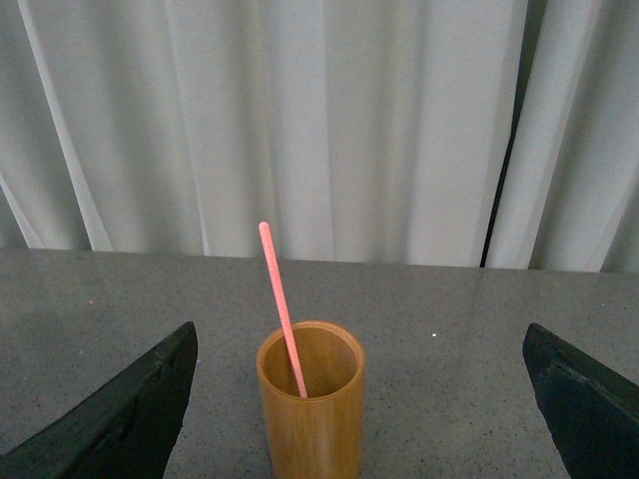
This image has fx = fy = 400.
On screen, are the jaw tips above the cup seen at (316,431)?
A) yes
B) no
A

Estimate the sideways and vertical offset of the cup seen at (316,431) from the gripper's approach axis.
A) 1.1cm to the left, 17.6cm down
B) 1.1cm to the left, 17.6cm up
A

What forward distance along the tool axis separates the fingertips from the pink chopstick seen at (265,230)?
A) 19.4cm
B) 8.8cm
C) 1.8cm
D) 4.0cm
A

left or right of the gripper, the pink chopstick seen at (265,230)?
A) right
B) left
B

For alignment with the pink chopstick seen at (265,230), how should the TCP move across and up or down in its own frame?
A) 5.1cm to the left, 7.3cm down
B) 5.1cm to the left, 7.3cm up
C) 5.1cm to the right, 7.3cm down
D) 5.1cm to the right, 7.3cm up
A

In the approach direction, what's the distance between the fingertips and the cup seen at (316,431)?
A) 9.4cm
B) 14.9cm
A

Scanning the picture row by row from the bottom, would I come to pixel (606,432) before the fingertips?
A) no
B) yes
B

